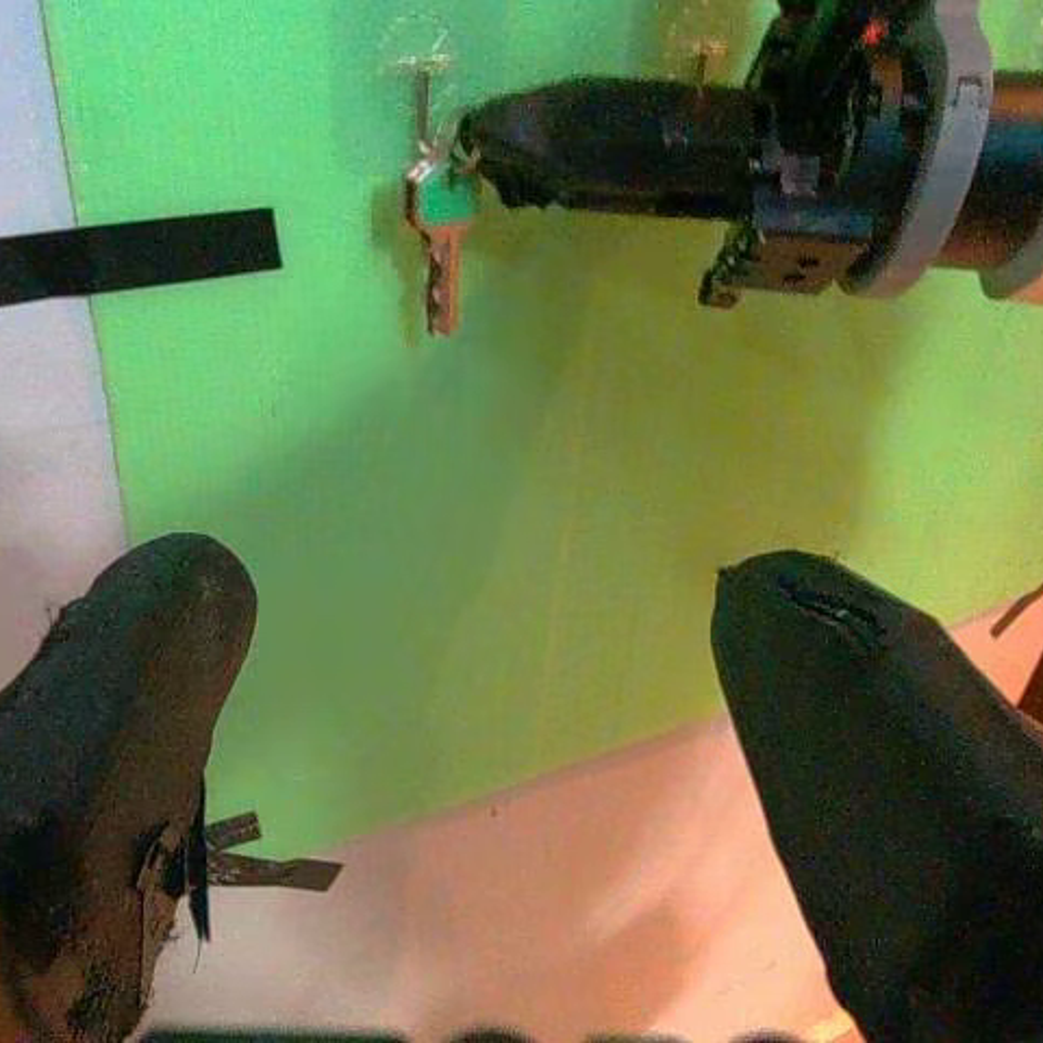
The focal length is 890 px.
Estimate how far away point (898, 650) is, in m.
0.07
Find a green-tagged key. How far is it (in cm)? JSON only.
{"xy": [437, 190], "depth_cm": 24.6}
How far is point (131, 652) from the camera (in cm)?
7.4
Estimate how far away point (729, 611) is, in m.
0.10
